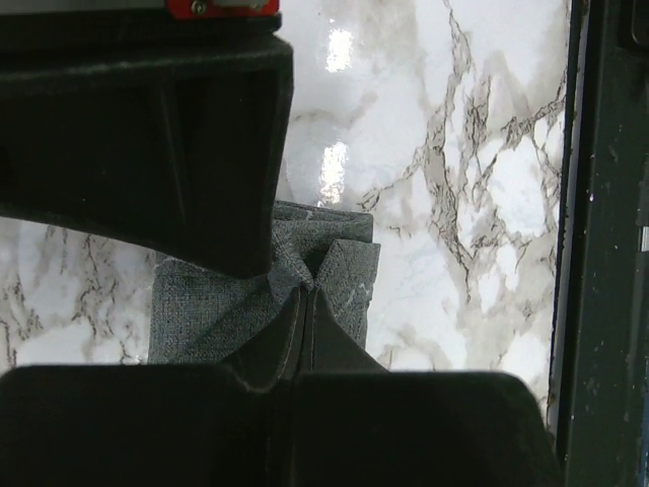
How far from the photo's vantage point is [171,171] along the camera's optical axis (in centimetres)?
9.3

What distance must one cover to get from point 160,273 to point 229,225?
0.242 feet

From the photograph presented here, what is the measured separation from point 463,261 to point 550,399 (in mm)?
106

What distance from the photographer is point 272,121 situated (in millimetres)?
89

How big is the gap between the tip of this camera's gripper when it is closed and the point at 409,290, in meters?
0.080

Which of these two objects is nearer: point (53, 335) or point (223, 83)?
point (223, 83)

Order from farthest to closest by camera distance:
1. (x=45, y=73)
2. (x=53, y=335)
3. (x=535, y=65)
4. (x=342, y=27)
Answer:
(x=535, y=65) → (x=342, y=27) → (x=53, y=335) → (x=45, y=73)

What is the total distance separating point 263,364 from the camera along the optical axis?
0.079 meters

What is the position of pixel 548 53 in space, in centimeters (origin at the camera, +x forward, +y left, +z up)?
(23.4, -13.2, 11.6)

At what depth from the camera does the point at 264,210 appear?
0.116m

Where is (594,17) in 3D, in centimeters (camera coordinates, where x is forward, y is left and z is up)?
(24.3, -16.5, 14.2)

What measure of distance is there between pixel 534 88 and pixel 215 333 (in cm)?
22.3

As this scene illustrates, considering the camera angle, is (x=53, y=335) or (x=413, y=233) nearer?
(x=53, y=335)

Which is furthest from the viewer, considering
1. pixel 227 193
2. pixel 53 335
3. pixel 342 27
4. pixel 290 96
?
pixel 342 27

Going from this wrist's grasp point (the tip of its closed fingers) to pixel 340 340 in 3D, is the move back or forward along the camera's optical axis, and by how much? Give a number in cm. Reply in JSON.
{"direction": "back", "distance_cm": 5.5}

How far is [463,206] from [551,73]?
101 mm

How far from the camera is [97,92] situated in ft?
0.246

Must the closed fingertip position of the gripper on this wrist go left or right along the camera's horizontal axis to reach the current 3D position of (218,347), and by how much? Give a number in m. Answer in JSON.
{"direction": "left", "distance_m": 0.040}

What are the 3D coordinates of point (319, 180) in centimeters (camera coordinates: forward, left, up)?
(19.7, 0.4, 3.4)

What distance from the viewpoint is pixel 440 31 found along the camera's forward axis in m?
0.213

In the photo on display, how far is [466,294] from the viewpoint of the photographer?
0.222 metres

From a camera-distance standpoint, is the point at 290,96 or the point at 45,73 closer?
the point at 45,73

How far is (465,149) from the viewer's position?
0.720ft

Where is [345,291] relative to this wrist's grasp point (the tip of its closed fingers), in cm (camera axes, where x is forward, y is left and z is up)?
(0.8, -1.4, 0.2)

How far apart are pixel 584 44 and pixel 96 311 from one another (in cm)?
30.8

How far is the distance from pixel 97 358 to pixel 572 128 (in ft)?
0.940

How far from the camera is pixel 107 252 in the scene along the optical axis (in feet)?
0.560
